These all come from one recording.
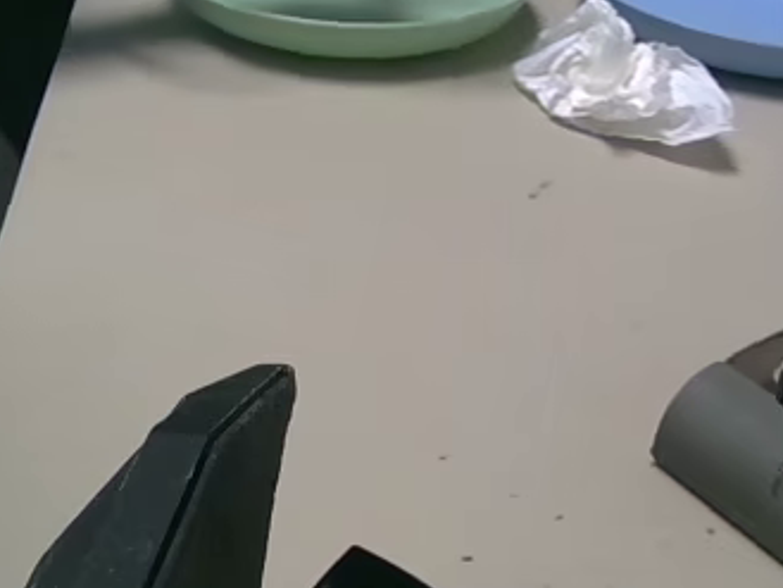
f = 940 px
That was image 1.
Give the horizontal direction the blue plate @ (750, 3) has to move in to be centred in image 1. left
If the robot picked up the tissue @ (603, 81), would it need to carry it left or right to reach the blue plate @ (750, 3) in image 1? right
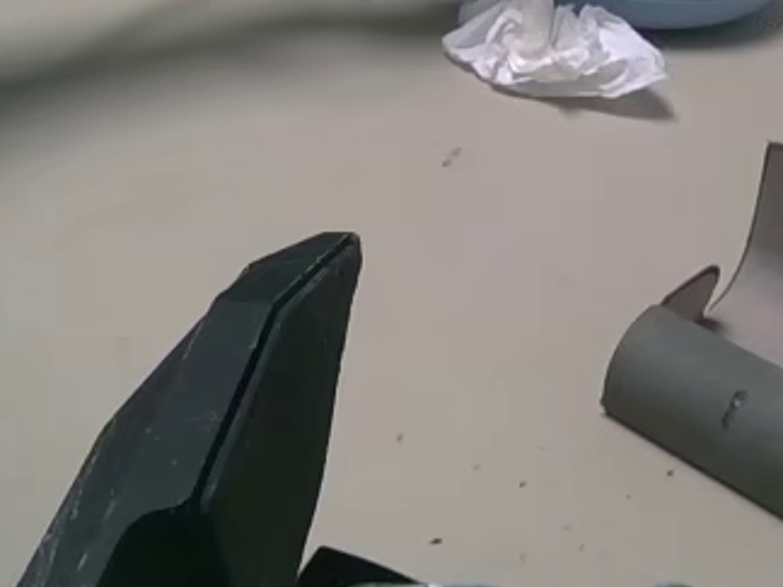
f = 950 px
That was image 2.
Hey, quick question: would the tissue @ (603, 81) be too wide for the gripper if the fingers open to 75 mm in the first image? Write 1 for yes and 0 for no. 0
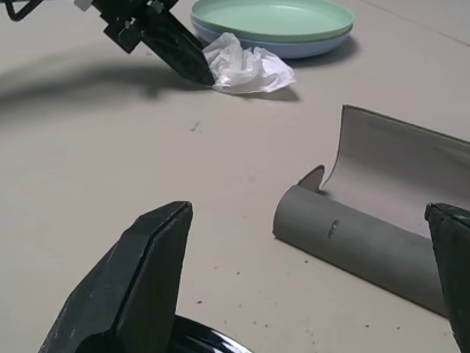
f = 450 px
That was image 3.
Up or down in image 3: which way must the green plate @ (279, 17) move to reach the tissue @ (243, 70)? down
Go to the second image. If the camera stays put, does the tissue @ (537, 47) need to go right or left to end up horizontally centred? left
